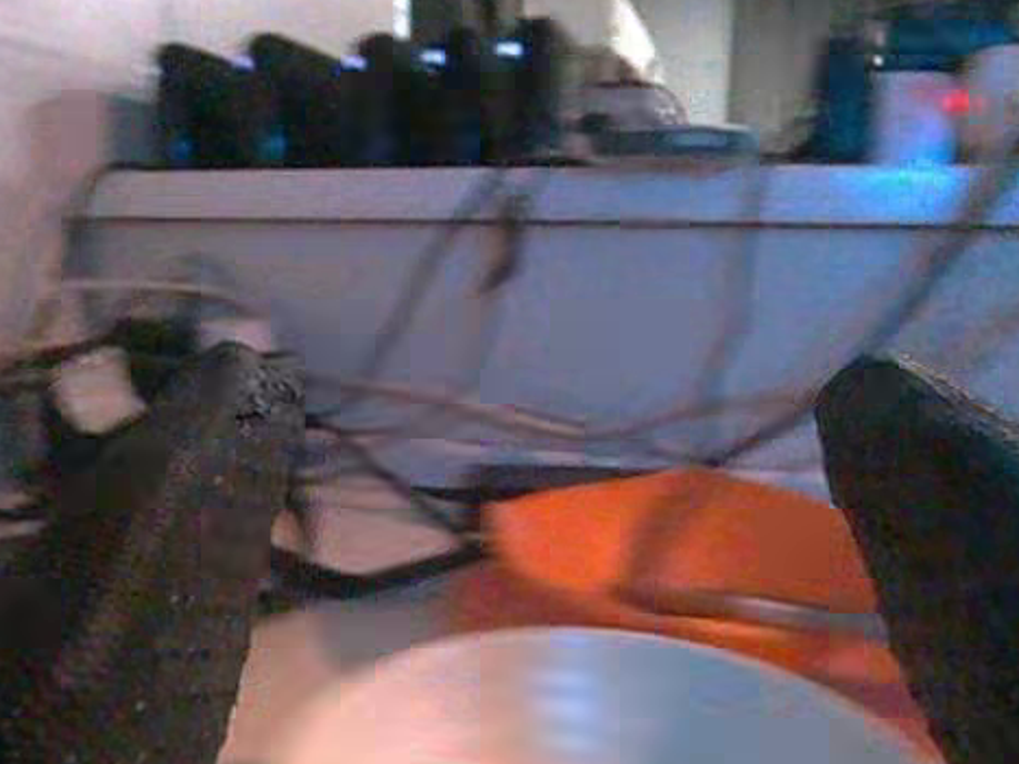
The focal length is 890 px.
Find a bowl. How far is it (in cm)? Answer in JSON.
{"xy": [531, 743], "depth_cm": 26.9}
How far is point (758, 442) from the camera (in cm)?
56.0
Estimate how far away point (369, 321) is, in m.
0.641
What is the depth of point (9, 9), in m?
0.642
